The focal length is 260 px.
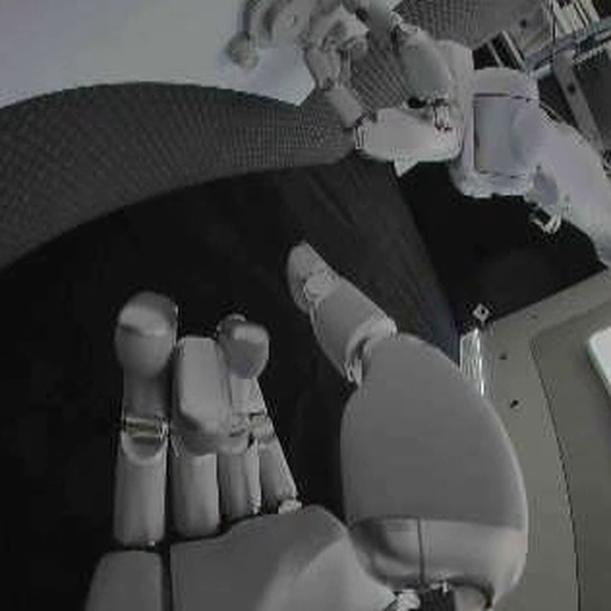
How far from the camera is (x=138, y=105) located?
161 millimetres

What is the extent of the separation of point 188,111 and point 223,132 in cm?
7.3

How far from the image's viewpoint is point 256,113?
0.293 metres

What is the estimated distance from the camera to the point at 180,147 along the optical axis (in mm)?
245

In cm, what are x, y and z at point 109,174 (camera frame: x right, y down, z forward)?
(-17.3, -10.1, 18.9)

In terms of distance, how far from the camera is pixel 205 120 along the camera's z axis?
9.44 inches

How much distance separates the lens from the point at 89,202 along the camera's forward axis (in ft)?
0.620

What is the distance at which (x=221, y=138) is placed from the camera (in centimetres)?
28.7

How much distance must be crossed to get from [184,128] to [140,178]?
60 millimetres

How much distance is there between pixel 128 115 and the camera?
0.527 feet

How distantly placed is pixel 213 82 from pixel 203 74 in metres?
0.017

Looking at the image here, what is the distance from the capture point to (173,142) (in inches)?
8.99

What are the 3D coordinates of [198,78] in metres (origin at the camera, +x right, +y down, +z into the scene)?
(-0.087, -0.156, 0.183)

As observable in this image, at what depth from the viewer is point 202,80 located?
0.189m

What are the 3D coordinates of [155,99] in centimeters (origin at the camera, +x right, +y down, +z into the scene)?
(-11.7, -13.7, 17.1)
